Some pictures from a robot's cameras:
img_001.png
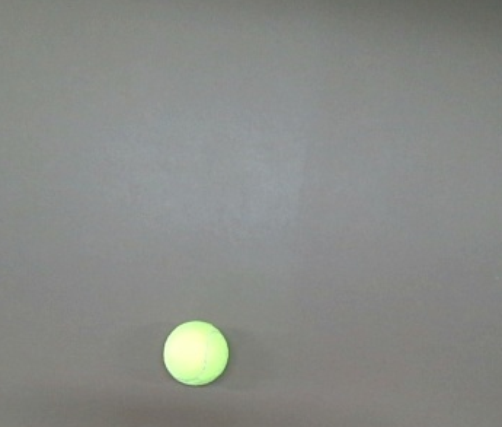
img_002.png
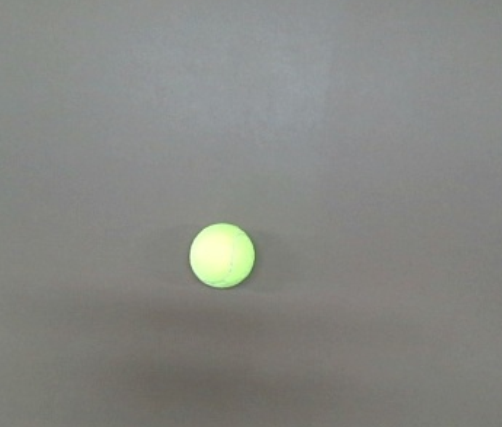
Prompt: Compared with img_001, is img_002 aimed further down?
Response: Yes.

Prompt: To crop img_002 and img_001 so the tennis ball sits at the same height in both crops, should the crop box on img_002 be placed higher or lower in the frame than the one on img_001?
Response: Higher.

